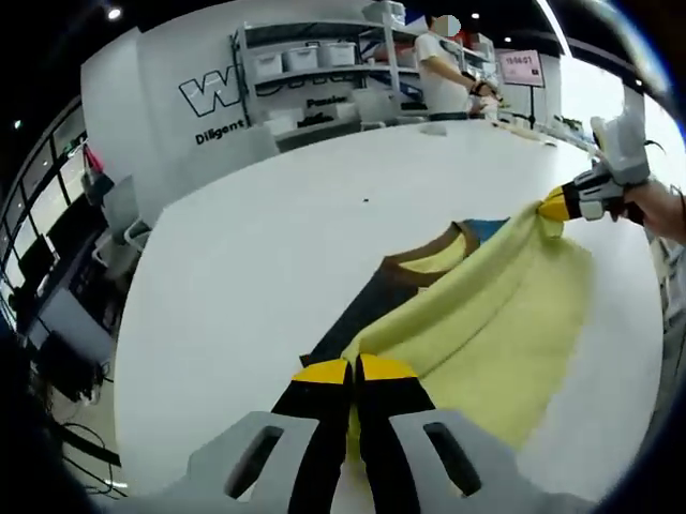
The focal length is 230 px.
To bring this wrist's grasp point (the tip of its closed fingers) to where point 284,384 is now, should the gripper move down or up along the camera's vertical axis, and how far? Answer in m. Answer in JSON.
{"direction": "down", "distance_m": 0.053}

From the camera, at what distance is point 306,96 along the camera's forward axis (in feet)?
6.792

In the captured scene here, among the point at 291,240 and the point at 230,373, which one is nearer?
the point at 230,373

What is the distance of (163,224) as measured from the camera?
0.489 m

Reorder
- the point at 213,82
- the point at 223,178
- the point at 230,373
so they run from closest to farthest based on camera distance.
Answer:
1. the point at 230,373
2. the point at 223,178
3. the point at 213,82

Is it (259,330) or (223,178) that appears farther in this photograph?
(223,178)

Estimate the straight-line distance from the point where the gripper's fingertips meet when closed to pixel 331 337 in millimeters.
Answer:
65

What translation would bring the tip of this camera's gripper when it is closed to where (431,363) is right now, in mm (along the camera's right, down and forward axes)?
(59, 22, 11)

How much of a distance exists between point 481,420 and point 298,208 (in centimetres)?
38.6

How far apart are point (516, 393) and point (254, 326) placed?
23.5 centimetres

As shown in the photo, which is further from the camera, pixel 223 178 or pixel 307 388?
pixel 223 178

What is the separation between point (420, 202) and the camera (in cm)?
34.5

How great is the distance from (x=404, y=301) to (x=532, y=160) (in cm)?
74.0

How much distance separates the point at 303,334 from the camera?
0.195 m

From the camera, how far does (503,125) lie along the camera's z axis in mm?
1025

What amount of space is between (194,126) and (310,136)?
1225mm

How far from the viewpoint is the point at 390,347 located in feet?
0.426

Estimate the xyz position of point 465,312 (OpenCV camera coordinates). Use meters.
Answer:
(0.089, 0.042, 0.152)

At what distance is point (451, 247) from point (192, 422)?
0.332 m

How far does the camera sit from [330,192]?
42.0 centimetres

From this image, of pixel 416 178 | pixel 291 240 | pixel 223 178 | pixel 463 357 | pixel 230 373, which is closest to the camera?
pixel 463 357

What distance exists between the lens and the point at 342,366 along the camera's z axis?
0.321 feet

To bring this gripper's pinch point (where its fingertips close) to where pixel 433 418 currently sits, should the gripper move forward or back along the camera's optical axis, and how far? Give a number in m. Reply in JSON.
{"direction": "back", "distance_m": 0.070}

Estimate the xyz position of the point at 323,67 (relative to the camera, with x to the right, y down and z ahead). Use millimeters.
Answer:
(-217, -1648, 1467)

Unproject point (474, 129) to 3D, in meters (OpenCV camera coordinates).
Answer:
(0.652, -0.661, 0.906)

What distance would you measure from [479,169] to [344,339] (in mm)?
493

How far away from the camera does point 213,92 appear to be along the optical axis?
1512 mm
